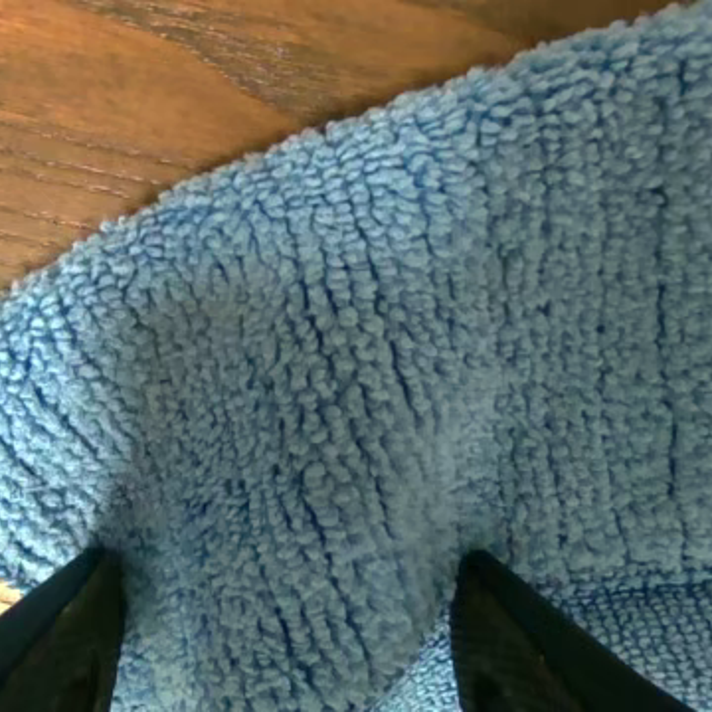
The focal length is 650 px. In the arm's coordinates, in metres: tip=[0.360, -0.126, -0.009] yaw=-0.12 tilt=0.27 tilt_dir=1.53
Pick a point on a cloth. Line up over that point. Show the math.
Cloth: at (507, 325)
Where the gripper would land: (276, 583)
Error right in the picture ≈ 0.029 m
Error up in the picture ≈ 0.040 m
Picture right, in the arm's axes = (cos(yaw), sin(yaw)) = (cos(-0.12), sin(-0.12)) = (0.993, -0.120)
Picture up, in the arm's axes = (-sin(yaw), cos(yaw)) = (0.120, 0.993)
Move = error right · picture right + error up · picture up = 0.029 · (0.993, -0.120) + 0.040 · (0.120, 0.993) = (0.034, 0.036) m
Target = tip + move = (0.360, -0.126) + (0.034, 0.036) = (0.394, -0.090) m
Length of the move = √(0.034² + 0.036²) = 0.050 m
Lined up before moving (within 0.02 m)? 0.050 ≥ 0.02, so no
